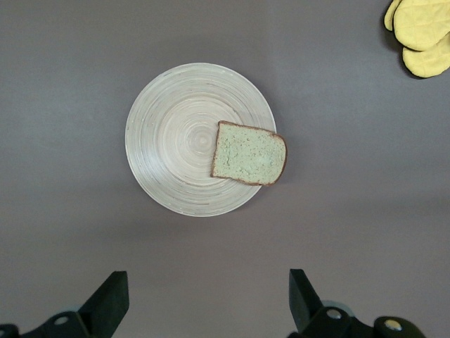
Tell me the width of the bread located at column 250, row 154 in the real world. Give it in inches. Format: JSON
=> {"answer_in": 5.5}
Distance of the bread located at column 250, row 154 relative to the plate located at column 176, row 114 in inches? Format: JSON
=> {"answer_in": 6.8}
